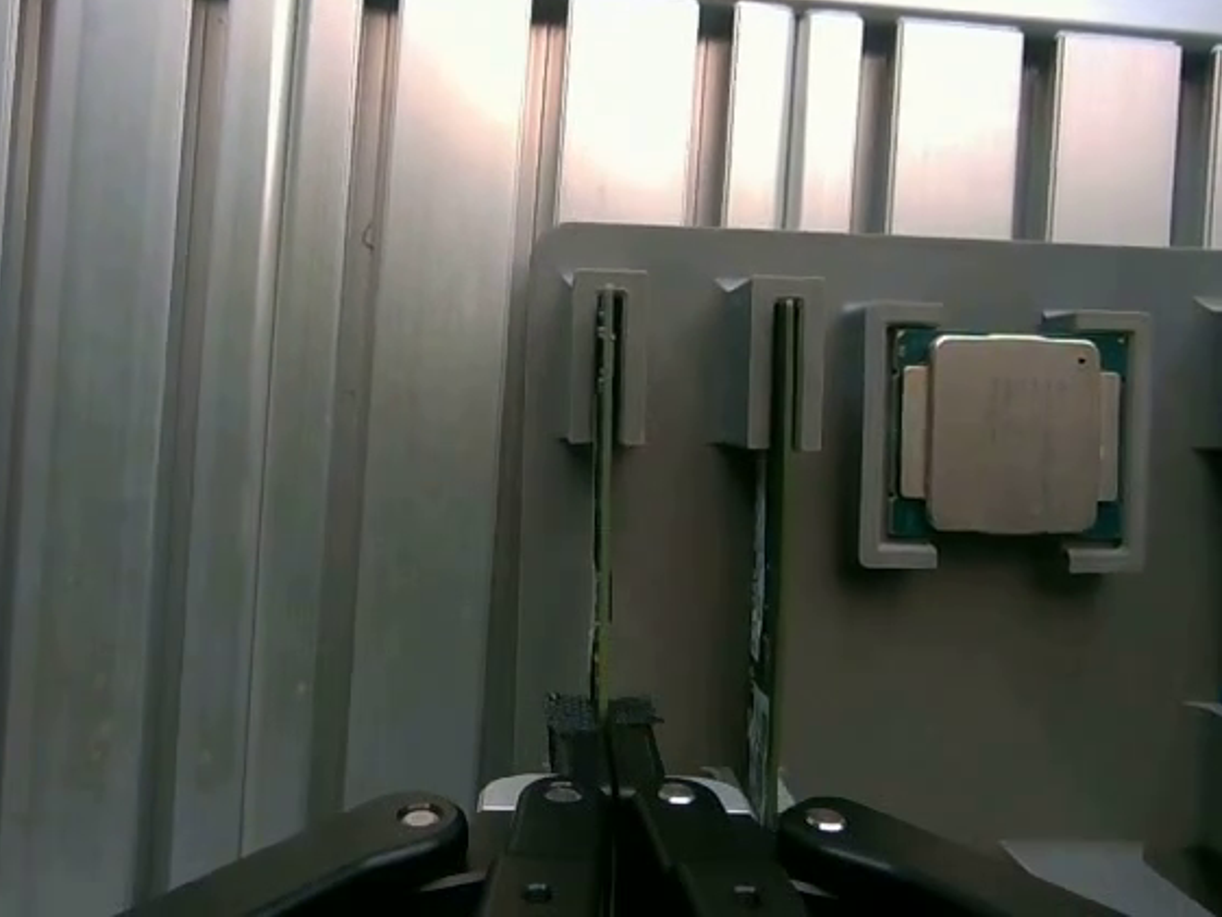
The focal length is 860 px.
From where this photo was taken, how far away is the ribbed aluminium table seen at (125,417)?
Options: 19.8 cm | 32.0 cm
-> 19.8 cm
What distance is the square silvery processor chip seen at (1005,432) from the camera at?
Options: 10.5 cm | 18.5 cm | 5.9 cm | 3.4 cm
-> 18.5 cm
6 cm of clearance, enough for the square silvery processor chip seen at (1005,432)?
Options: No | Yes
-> Yes
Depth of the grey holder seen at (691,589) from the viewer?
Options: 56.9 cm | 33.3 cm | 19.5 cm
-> 19.5 cm
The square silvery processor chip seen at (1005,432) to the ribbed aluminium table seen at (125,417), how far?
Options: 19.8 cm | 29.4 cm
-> 19.8 cm
